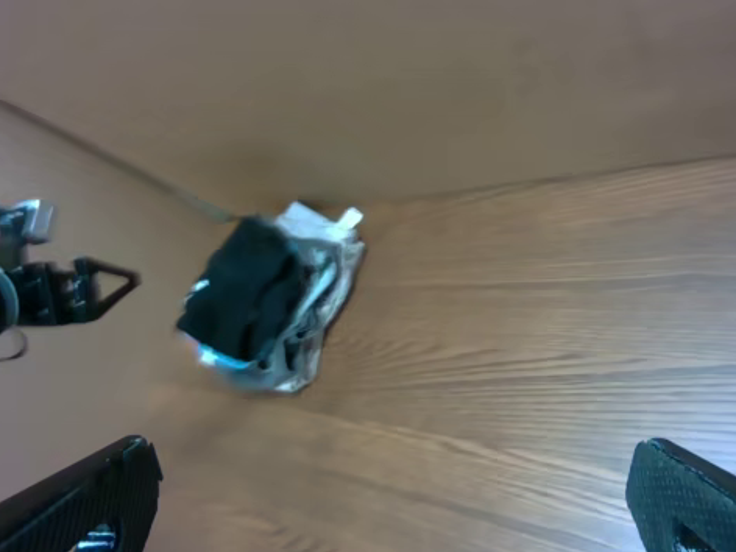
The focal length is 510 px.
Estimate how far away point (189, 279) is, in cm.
111.6
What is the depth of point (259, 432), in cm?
81.2
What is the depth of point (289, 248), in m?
0.765
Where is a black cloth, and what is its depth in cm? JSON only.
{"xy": [239, 311], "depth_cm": 76.6}
